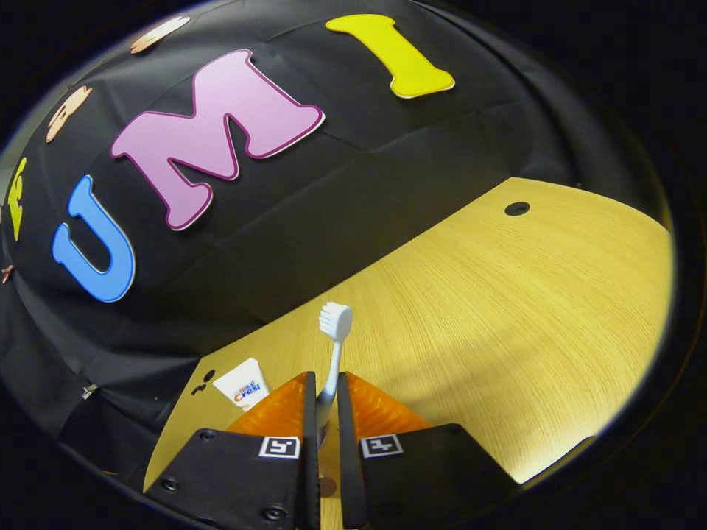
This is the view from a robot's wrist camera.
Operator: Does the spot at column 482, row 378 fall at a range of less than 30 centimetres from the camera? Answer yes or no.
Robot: Yes
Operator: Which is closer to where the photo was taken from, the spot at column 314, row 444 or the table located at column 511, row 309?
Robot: The spot at column 314, row 444
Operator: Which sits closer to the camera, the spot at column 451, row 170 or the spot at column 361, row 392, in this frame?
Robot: The spot at column 361, row 392
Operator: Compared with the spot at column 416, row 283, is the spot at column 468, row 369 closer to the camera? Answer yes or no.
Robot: Yes
